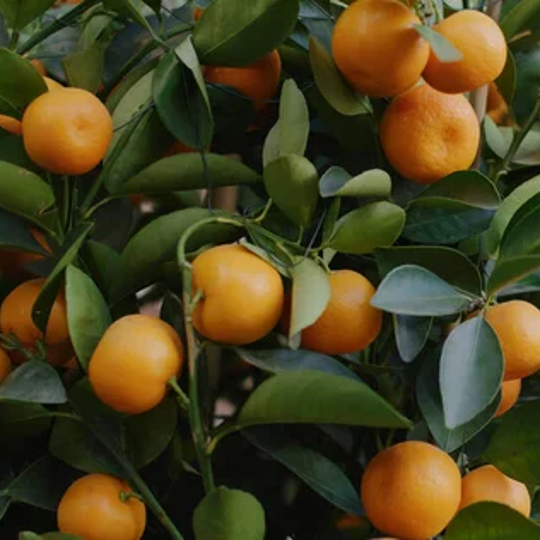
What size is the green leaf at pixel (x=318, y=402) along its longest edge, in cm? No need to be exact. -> About 7 cm
